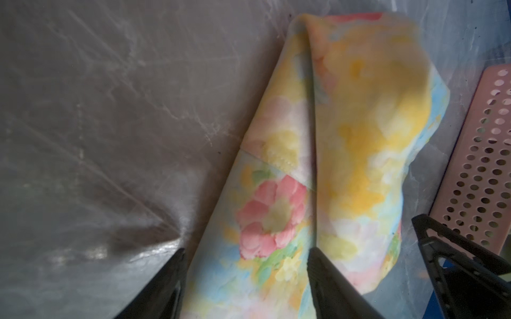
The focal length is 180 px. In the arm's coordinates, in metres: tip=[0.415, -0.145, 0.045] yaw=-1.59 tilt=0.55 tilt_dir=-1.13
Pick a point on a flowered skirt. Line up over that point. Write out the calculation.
Flowered skirt: at (359, 138)
Spot straight below the gripper: (246, 257)
Gap right in the picture ≈ 0.045 m
Gap up in the picture ≈ 0.060 m
Picture right, in the arm's axes = (cos(yaw), sin(yaw)) = (cos(-1.59), sin(-1.59)) = (-0.019, -1.000)
Picture up, in the arm's axes = (-sin(yaw), cos(yaw)) = (1.000, -0.019)
Move = gap right * picture right + gap up * picture up = 0.045 * (-0.019, -1.000) + 0.060 * (1.000, -0.019) = (0.059, -0.046) m
New position = tip + move = (0.415, -0.145) + (0.059, -0.046) = (0.474, -0.191) m
Length of the move = sqrt(0.059^2 + (-0.046)^2) = 0.075 m
Lined up to begin with (within 0.02 m)? 0.075 >= 0.02, so no
